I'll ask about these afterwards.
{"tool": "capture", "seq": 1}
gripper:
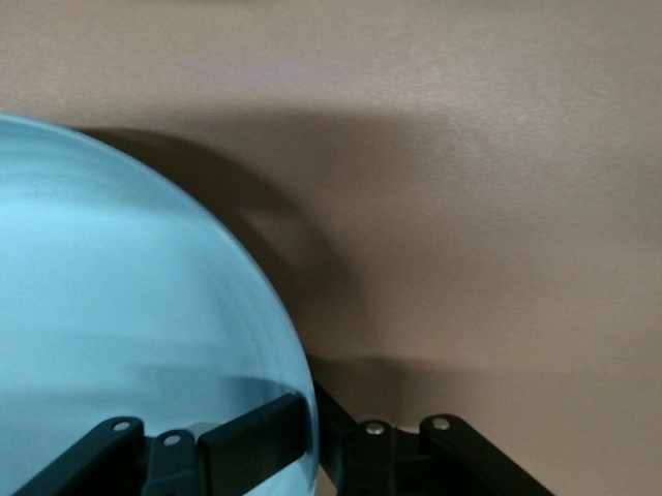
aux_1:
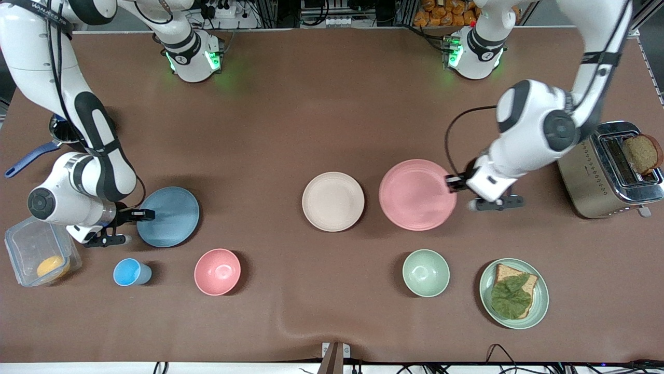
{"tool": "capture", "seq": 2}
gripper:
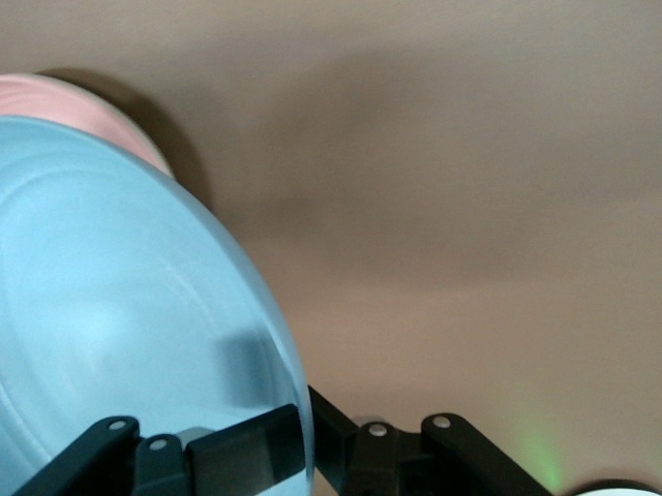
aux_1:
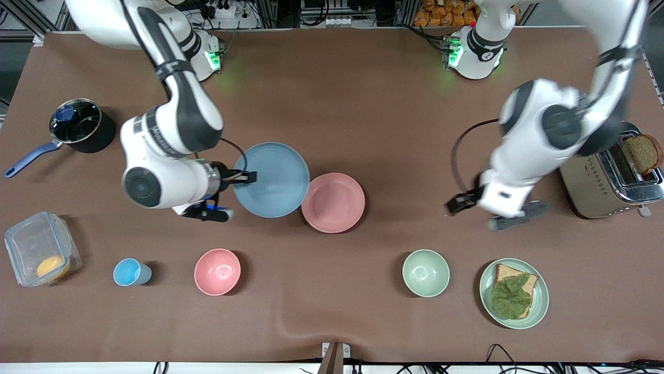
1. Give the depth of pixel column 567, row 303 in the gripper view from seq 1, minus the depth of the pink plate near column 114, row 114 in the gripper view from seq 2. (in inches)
-6.2
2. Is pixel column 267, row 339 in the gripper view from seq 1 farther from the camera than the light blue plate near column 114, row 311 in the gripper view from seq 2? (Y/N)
N
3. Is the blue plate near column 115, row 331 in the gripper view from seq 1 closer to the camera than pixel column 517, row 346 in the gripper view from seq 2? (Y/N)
Y
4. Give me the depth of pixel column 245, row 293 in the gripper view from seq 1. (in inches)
5.3
